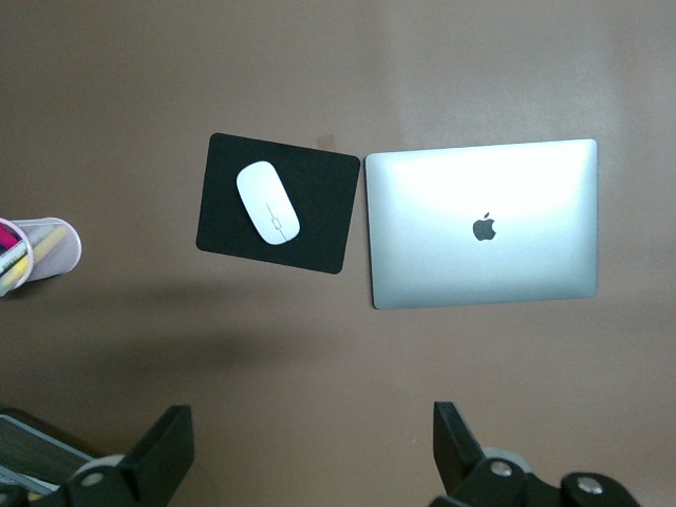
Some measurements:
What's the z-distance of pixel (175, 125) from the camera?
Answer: Approximately 55.1 centimeters.
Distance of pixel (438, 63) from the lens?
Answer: Approximately 52.9 centimeters.
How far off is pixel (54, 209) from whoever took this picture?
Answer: Approximately 57.1 centimeters.
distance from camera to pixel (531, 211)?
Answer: Approximately 54.3 centimeters.
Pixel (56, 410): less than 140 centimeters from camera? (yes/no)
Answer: Yes.
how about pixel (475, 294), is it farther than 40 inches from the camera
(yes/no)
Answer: No.
